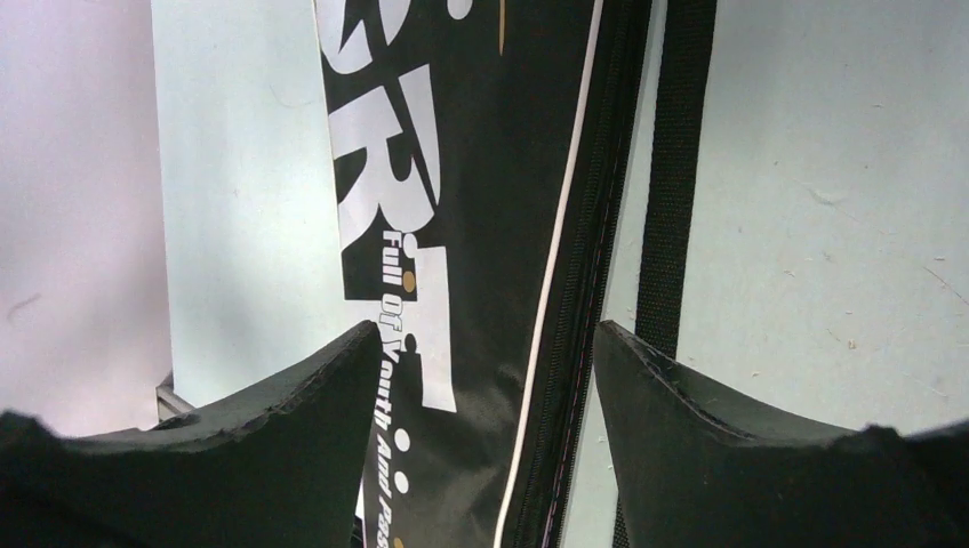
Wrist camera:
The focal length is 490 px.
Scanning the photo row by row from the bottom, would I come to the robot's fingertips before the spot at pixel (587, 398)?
no
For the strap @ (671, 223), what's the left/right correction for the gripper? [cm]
right: 7.7
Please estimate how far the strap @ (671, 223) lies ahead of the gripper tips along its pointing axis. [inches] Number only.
2.6
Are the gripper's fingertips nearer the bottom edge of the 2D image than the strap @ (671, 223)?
yes
